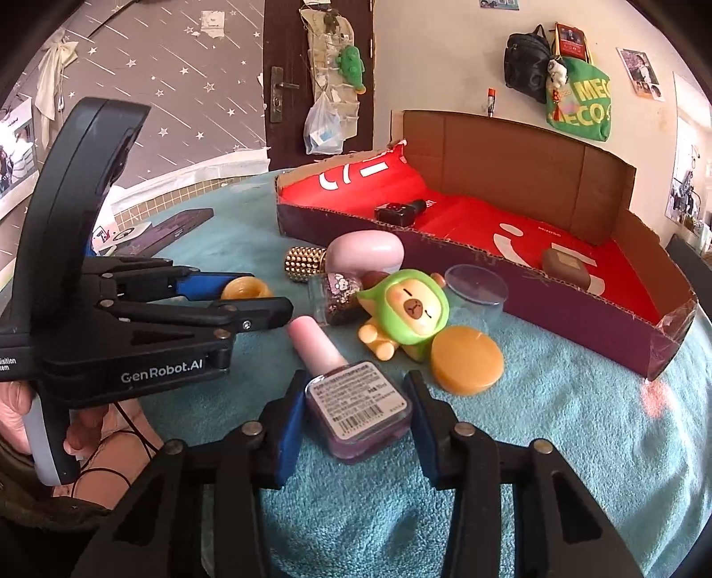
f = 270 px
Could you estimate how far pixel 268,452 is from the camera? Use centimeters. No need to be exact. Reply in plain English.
Looking through the camera, pixel 268,452 is about 7cm away.
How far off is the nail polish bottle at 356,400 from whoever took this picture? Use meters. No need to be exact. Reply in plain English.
In camera coordinates, the nail polish bottle at 356,400 has a depth of 0.10m.
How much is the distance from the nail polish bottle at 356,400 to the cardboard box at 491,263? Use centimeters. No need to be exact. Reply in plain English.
The straight-line distance between the nail polish bottle at 356,400 and the cardboard box at 491,263 is 11cm.
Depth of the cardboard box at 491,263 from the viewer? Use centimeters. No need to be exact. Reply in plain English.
The range from the camera to the cardboard box at 491,263 is 15cm.
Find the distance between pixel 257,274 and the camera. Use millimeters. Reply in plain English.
From where the picture was taken, pixel 257,274 is about 207mm away.
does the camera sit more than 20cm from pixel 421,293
No
